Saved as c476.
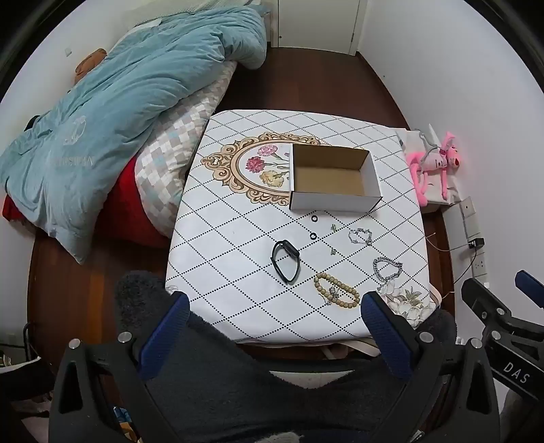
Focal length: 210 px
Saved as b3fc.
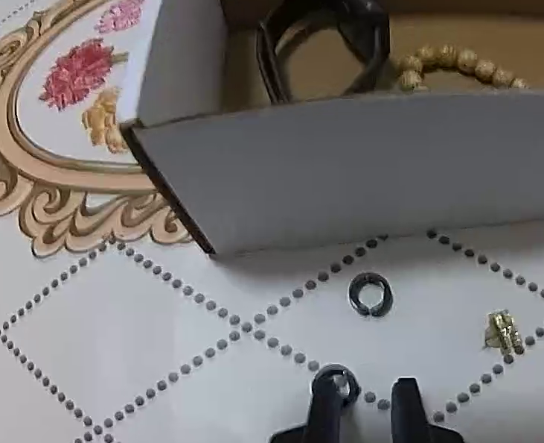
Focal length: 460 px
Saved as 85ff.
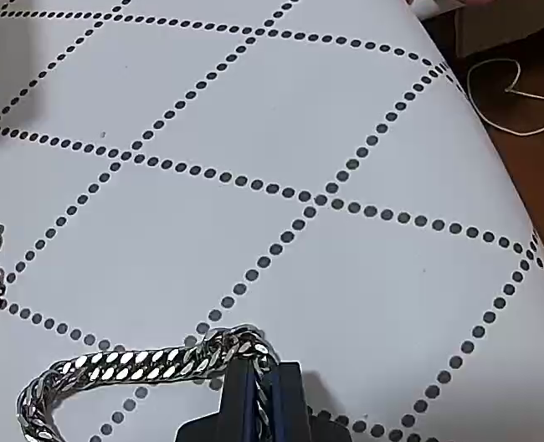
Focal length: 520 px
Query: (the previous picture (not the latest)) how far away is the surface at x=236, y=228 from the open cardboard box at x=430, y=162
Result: Close to 2.4 inches.
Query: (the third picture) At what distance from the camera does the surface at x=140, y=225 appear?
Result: Estimated at 5.9 inches.
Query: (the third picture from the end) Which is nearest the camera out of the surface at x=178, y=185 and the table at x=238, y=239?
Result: Looks like the table at x=238, y=239.
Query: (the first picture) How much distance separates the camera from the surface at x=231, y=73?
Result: It's 28.0 inches away.
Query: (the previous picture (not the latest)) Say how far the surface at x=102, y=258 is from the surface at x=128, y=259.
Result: 0.5 inches or so.
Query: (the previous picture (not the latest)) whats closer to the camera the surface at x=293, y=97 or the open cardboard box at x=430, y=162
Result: I'd say the open cardboard box at x=430, y=162.
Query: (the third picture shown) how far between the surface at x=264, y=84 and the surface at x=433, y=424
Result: They're about 4.5 inches apart.
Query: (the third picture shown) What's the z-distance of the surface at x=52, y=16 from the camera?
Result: Depth: 7.6 inches.
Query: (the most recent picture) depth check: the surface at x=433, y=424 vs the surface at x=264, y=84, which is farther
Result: The surface at x=264, y=84 is deeper.
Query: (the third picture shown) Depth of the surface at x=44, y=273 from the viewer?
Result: Close to 5.8 inches.
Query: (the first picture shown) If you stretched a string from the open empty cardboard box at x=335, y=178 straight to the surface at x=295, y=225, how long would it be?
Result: Roughly 6.0 inches.
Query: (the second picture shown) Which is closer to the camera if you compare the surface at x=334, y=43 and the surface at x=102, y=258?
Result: The surface at x=102, y=258 is closer to the camera.
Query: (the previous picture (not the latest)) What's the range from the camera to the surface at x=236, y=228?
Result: About 5.4 inches from the camera.
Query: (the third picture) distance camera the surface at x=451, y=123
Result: 6.0 inches or so.
